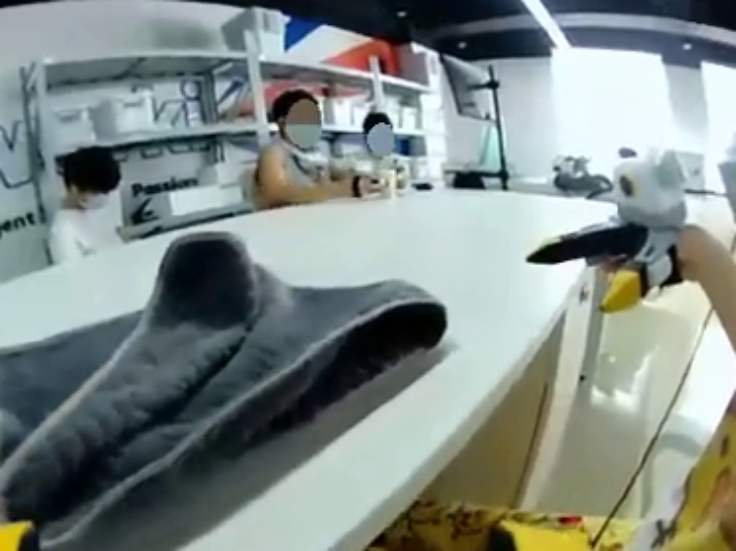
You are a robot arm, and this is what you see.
measured depth of the surface at (521, 431):
0.66 metres
which nearer the surface at (324, 297) vs the surface at (182, 196):
The surface at (324, 297)
camera-to-surface at (336, 99) distance:
4.10 metres
